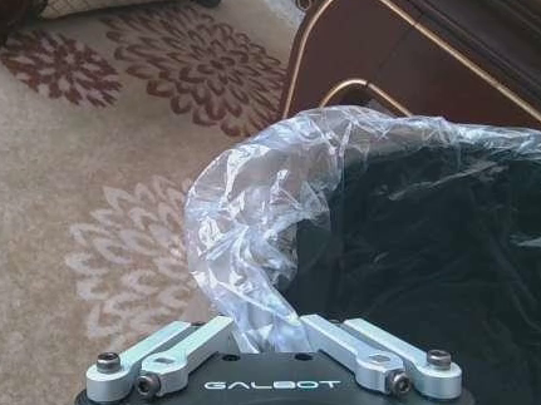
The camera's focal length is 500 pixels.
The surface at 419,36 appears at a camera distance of 613 mm.
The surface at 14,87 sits 753 mm from the camera.
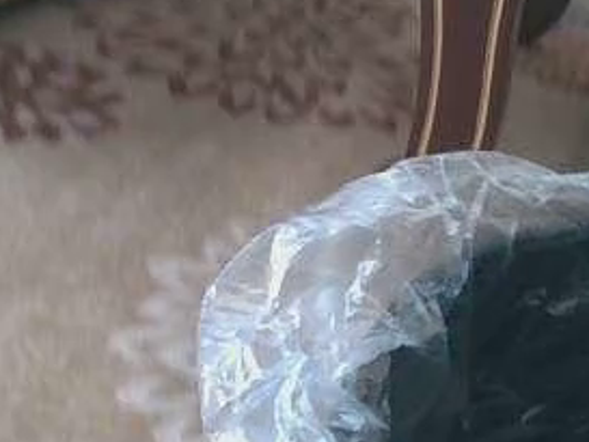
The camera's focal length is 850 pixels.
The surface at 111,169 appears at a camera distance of 772 mm.
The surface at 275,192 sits 801 mm from the camera.
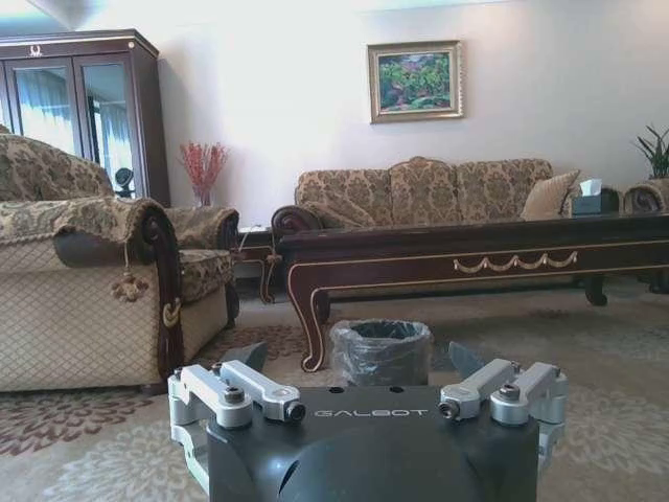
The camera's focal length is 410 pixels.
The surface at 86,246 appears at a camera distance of 1190 mm.
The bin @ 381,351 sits 958 mm from the camera.
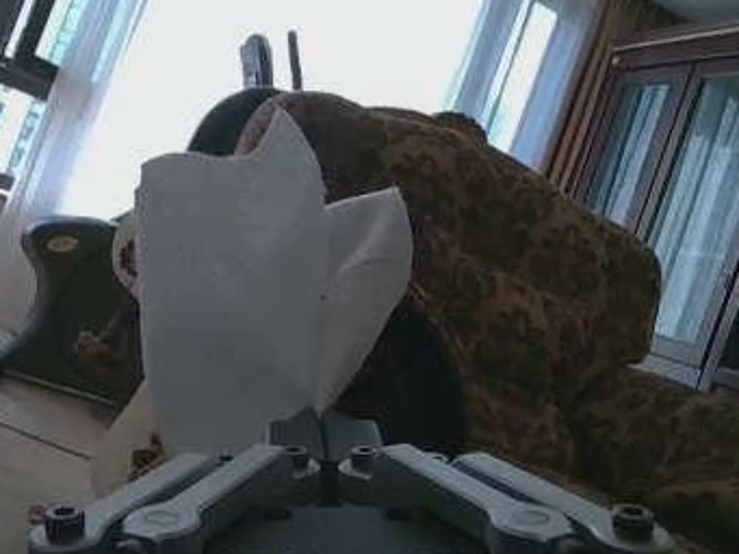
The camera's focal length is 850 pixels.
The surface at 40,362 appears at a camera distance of 2382 mm.
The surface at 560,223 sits 1750 mm from the camera.
